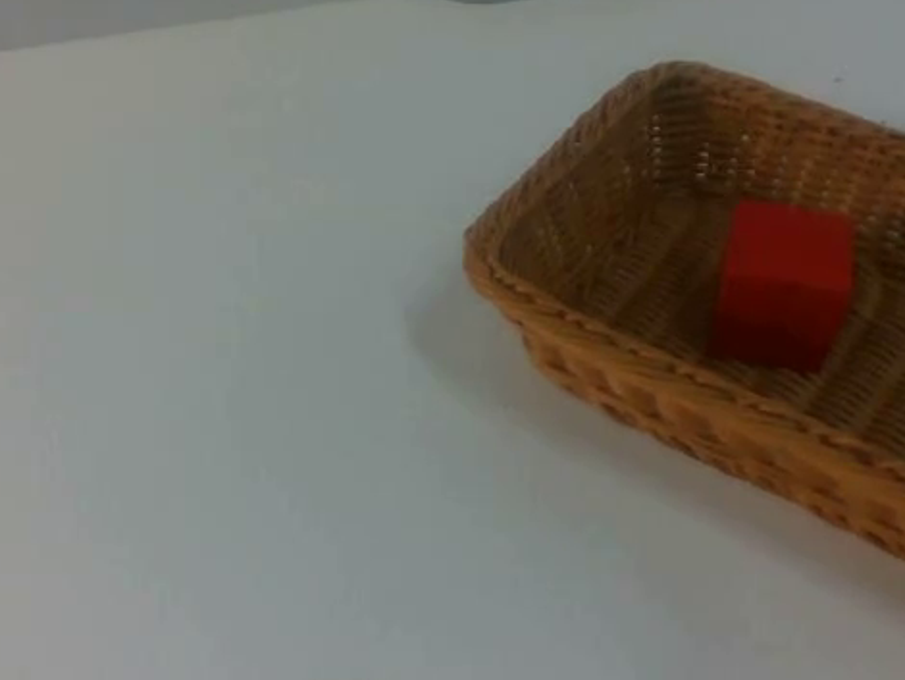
[request] Let's figure out how wide the red cube at pixel <788, 266> is.
A. 1.2 inches
B. 2.0 inches
C. 0.5 inches
D. 0.8 inches
[reply] B
[request] Which is nearest the camera out of the red cube at pixel <788, 266> and the basket at pixel <599, 251>?
A. the red cube
B. the basket
[reply] A
